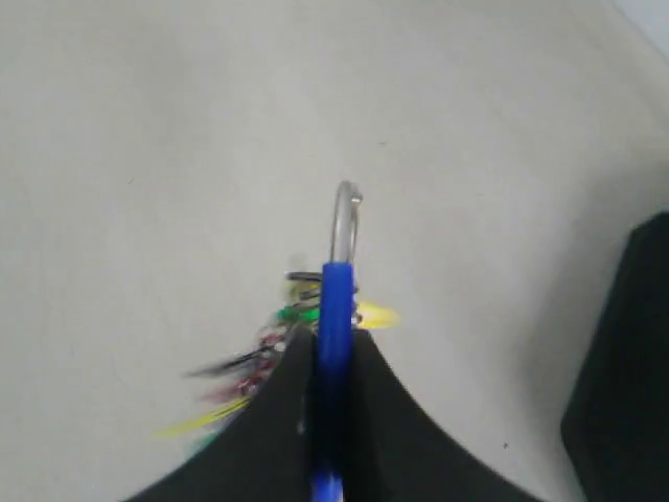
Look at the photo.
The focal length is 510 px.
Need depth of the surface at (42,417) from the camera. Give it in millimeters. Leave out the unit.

326

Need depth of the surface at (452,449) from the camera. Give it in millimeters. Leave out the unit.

72

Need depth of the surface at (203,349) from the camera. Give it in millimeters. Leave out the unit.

355

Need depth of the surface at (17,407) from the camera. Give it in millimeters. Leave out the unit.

327

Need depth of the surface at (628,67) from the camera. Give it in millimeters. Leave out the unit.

535

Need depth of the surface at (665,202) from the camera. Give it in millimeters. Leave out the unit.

455

